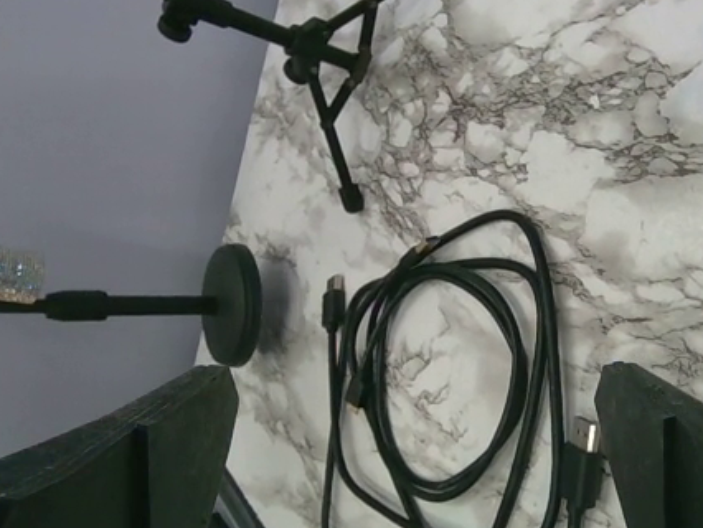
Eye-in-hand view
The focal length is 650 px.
<question>What depth does the camera see the tripod seen at x=190, y=7 at?</question>
<answer>~417 mm</answer>
<question>how far is the tripod seen at x=190, y=7 off the gripper centerline, left or right?</question>
<answer>154 mm to the left</answer>
